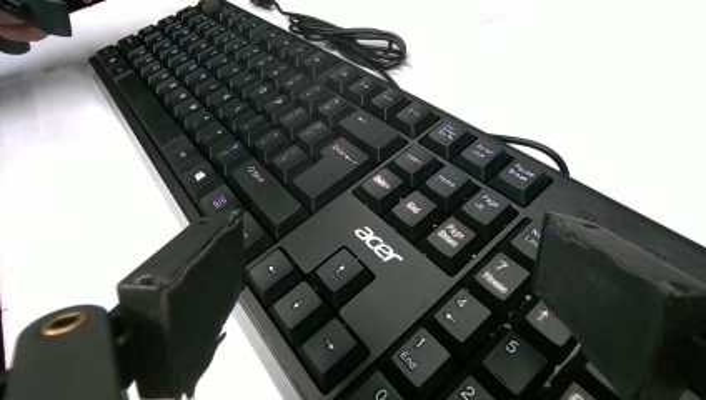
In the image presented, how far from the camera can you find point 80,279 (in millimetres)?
175

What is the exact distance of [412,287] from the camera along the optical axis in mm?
127

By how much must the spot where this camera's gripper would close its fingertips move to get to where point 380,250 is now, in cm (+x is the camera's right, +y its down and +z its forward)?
(0.2, 1.3, 2.6)

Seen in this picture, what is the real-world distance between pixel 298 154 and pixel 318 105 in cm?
4.0

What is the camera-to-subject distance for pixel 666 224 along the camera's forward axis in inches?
5.37

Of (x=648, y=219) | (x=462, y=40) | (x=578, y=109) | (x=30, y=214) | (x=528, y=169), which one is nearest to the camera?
(x=648, y=219)

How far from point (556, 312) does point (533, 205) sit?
6.3cm

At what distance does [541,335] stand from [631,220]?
0.06 meters

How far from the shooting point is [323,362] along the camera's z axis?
115 mm

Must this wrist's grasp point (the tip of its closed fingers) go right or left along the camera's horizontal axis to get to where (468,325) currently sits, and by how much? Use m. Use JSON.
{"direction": "right", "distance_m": 0.028}

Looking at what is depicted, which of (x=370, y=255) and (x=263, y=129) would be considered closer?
(x=370, y=255)

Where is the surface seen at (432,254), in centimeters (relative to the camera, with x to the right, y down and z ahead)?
(2.9, 2.0, 13.3)

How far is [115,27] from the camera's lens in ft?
1.27

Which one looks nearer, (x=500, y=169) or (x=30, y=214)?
(x=500, y=169)

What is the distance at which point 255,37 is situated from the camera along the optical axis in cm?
27.3

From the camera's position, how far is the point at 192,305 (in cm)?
6.6

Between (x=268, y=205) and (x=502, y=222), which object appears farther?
(x=268, y=205)

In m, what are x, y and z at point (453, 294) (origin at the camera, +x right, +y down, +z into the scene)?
(0.034, 0.032, 0.123)

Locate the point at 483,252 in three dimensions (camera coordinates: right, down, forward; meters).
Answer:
(0.047, 0.019, 0.129)

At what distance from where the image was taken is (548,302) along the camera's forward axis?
0.278 ft

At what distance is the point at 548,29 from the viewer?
246 millimetres

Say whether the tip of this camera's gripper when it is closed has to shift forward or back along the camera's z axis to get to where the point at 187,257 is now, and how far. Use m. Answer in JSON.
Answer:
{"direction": "back", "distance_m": 0.044}

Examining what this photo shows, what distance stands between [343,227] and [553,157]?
0.320ft

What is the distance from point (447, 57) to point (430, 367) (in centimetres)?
20.3

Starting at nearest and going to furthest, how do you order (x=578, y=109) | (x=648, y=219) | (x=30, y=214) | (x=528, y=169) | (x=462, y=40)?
(x=648, y=219), (x=528, y=169), (x=578, y=109), (x=30, y=214), (x=462, y=40)

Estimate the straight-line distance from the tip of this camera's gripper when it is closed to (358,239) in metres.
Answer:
0.03

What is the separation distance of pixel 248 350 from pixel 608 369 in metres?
0.11
